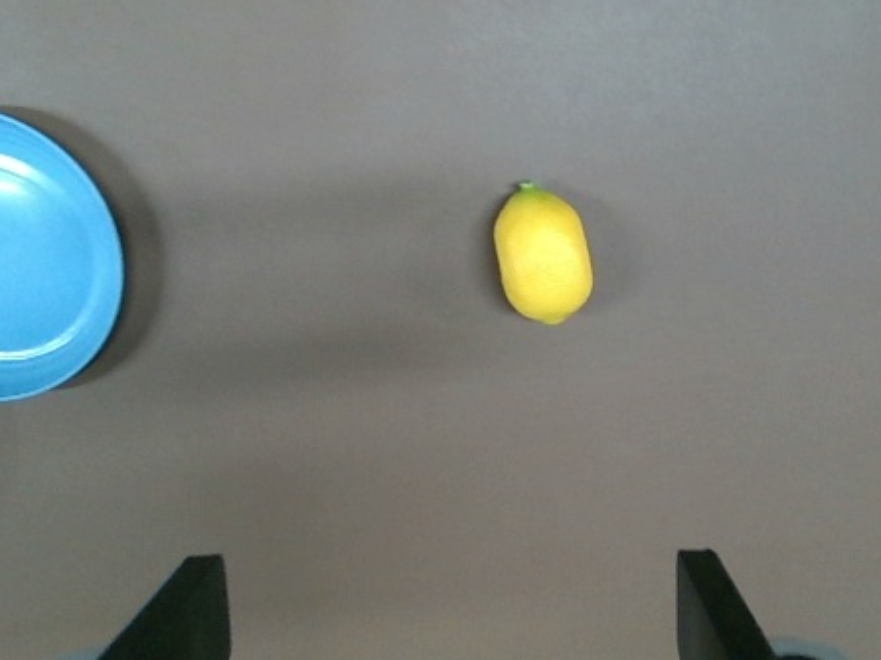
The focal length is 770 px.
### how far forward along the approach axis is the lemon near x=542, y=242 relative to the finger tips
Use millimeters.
Along where the gripper points, the separation between its tips and the lemon near x=542, y=242 is 317 millimeters.

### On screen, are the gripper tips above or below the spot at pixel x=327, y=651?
The gripper tips appear above the spot at pixel x=327, y=651 in the shot.

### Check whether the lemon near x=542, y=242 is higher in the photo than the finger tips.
Yes.

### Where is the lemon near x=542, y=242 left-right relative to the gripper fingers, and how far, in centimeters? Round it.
The lateral move that lines the hand up with the lemon near x=542, y=242 is 4 centimeters right.

